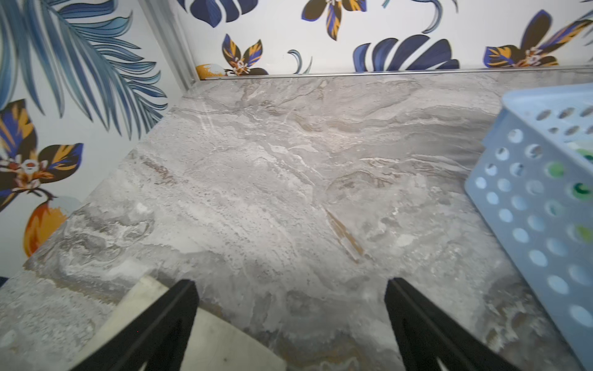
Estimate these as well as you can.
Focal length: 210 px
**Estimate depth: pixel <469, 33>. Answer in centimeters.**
Approximately 34.7 cm

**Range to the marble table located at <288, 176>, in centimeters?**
Approximately 22.6 cm

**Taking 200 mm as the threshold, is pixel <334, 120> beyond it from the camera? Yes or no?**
Yes

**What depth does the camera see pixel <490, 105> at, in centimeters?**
Approximately 27.3 cm

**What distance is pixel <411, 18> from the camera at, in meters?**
Approximately 0.346 m

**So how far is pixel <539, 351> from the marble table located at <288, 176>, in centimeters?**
Approximately 20.4 cm

